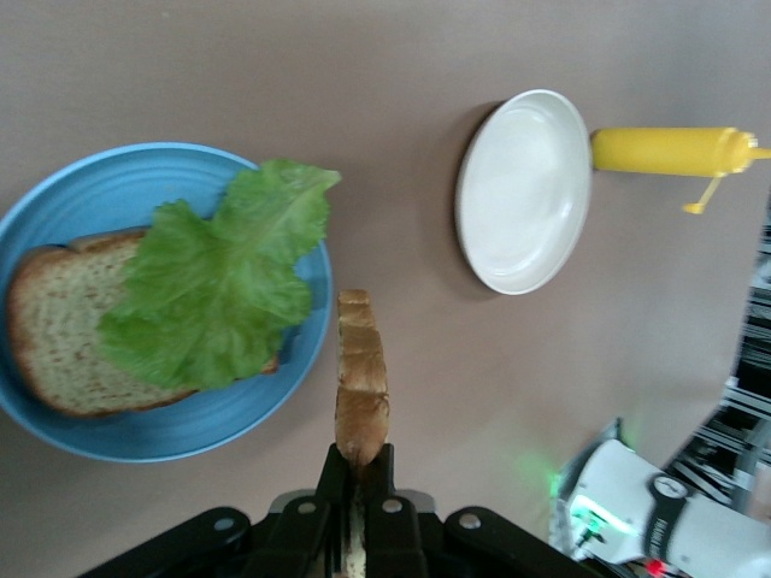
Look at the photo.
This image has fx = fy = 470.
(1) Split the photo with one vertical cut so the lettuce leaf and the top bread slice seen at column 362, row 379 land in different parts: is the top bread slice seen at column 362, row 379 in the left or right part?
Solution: right
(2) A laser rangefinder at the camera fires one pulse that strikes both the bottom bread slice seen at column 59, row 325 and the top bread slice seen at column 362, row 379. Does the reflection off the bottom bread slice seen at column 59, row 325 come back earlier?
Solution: no
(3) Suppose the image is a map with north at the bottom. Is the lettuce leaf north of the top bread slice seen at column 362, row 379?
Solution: no
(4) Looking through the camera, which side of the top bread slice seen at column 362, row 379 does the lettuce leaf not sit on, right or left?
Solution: right
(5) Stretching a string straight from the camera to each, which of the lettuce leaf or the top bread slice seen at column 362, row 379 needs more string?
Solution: the lettuce leaf
